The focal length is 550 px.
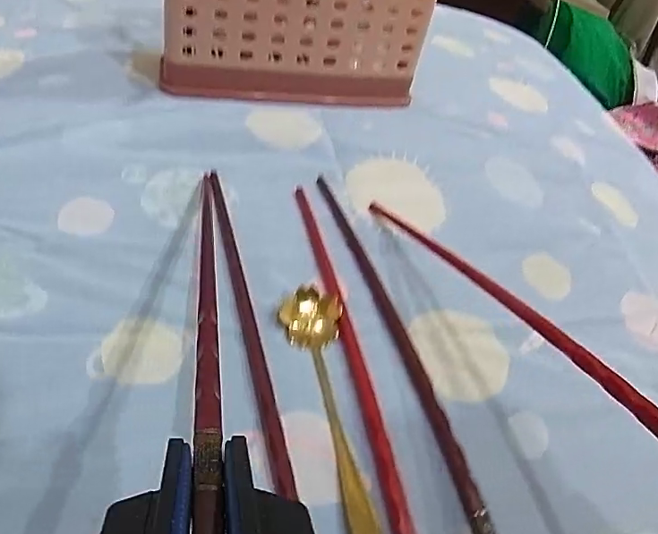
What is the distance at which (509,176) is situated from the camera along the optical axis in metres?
0.372

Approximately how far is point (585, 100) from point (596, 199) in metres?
0.208

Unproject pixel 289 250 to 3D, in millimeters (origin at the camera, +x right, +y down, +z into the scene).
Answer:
(-20, -8, 276)

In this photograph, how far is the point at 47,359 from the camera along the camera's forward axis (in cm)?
20.4

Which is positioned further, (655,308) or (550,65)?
(550,65)

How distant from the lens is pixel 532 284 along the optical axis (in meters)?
0.304

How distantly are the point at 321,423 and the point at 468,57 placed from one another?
42.6 cm

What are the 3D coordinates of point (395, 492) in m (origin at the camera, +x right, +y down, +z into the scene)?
(0.029, 0.086, 0.200)

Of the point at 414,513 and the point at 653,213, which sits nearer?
the point at 414,513

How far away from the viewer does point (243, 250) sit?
0.269 metres

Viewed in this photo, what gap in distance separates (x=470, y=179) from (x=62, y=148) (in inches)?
10.13

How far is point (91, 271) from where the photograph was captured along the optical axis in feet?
0.783

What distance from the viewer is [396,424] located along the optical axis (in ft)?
0.738

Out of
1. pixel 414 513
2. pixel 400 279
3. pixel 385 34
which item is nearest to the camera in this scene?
pixel 414 513

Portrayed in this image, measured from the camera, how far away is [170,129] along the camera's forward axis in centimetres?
32.5

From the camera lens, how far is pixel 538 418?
0.802 feet

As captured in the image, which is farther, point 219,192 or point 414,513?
point 219,192

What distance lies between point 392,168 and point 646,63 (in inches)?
56.24

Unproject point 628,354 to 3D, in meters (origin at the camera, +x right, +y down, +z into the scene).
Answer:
(0.180, 0.046, 0.288)

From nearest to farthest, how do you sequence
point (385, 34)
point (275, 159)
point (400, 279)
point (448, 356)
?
point (448, 356), point (400, 279), point (275, 159), point (385, 34)

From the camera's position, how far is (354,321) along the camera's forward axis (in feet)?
0.840

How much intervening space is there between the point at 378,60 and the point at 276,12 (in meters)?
0.082

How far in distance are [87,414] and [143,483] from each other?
0.120ft
